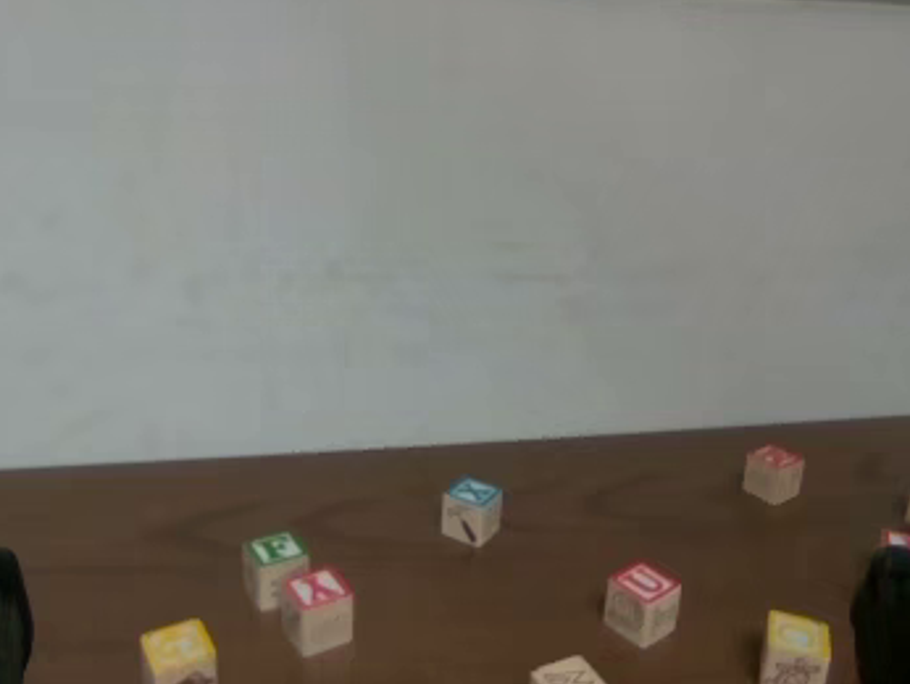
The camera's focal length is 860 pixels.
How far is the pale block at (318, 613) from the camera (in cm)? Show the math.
Physical span ≈ 4.2 cm
Edges: (318, 569), (318, 651)
Span in the image = 651 - 569 = 82 px
Distance = focal length × physical span / span in the image = 860 × 4.2 / 82 = 44.0 cm
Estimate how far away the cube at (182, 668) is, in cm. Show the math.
Physical span ≈ 3.2 cm
Edges: (146, 680), (214, 659)
Span in the image = √((214 - 146)² + (680 - 659)²) = 71 px
Distance = focal length × physical span / span in the image = 860 × 3.2 / 71 = 38.8 cm
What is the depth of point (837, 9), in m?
0.659
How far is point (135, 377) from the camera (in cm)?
62.8
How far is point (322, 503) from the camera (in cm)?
60.0
